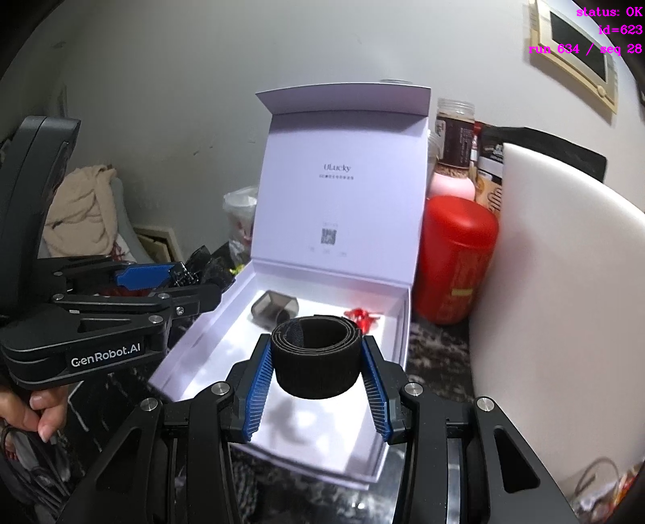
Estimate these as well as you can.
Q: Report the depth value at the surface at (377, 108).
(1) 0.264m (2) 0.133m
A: (1) 0.264m
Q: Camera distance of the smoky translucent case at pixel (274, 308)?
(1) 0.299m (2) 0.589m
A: (1) 0.299m
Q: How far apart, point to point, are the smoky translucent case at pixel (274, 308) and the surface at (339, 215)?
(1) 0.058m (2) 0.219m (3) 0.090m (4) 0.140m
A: (4) 0.140m
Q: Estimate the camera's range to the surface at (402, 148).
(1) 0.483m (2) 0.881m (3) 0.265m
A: (3) 0.265m
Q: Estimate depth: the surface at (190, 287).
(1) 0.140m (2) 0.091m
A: (1) 0.140m
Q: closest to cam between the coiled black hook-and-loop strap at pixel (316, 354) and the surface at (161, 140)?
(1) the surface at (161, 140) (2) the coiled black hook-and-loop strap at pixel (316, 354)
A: (2) the coiled black hook-and-loop strap at pixel (316, 354)
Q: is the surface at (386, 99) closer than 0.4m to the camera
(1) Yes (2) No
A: (1) Yes
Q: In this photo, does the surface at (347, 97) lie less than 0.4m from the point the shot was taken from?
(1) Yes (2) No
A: (1) Yes
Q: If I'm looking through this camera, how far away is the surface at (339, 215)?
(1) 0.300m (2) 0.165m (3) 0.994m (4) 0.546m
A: (1) 0.300m
